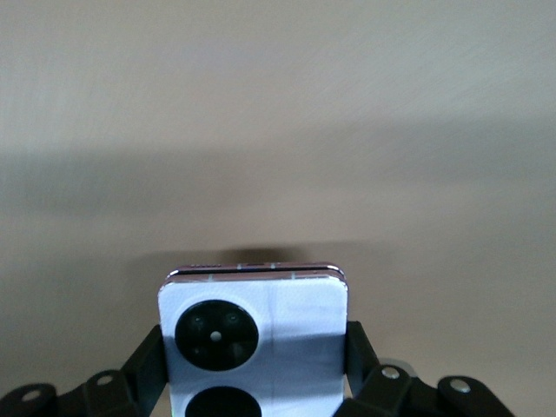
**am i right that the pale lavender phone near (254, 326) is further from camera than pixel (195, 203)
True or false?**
False.

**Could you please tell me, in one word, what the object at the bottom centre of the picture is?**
Phone

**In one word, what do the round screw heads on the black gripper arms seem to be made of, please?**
Metal

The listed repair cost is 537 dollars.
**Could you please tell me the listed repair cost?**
The listed repair cost is 537 dollars.

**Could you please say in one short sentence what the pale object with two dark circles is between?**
It is between the two black gripper fingers.

